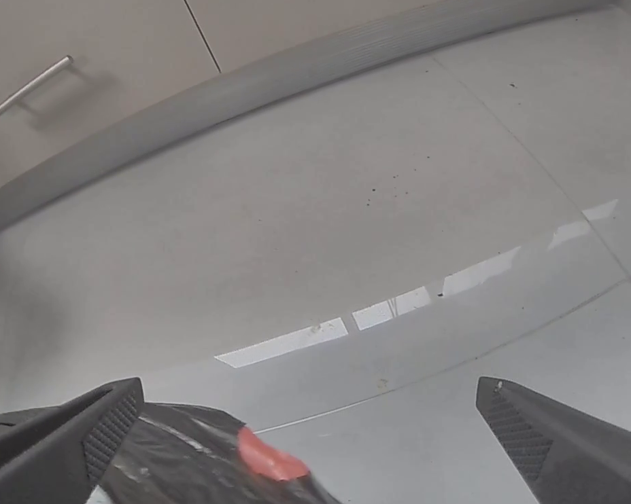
Seen from the camera, the spot at pixel (209, 228) lies further off than the spot at pixel (560, 310) by about 15.3 centimetres.
Seen from the camera, the spot at pixel (123, 263) lies further off than the spot at pixel (102, 64) by about 8.5 centimetres.
The spot at pixel (5, 172) lies at roughly 44.1 centimetres from the camera.
The estimated depth of the spot at pixel (298, 208) from the camera is 42.5 centimetres.
A string stretched from the spot at pixel (560, 310) to the spot at pixel (123, 263) would measure 52.1 centimetres.
The spot at pixel (154, 218) is at a depth of 48.3 centimetres.
The estimated distance from the spot at pixel (102, 64) to the spot at pixel (298, 208) is 32.0 centimetres.
In the real scene, the spot at pixel (154, 218) and the spot at pixel (209, 228) are separated by 10.7 centimetres, point to point.
